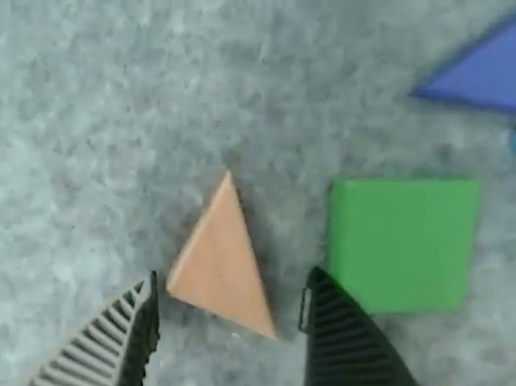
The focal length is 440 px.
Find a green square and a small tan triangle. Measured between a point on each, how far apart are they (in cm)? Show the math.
Green square: pixel (401, 243), depth ≈ 11.2 cm
Small tan triangle: pixel (220, 263), depth ≈ 11.0 cm
Gap across the image ≈ 4.6 cm
Depth gap = 11.2 - 11.0 = 0.2 cm
Total distance = sqrt(gap across the image^2 + depth gap^2) = sqrt(4.6^2 + 0.2^2) = 4.6 cm
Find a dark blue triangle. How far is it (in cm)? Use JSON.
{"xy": [477, 73], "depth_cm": 10.3}
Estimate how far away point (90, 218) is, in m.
0.115
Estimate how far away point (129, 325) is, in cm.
10.1
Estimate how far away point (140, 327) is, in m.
0.104
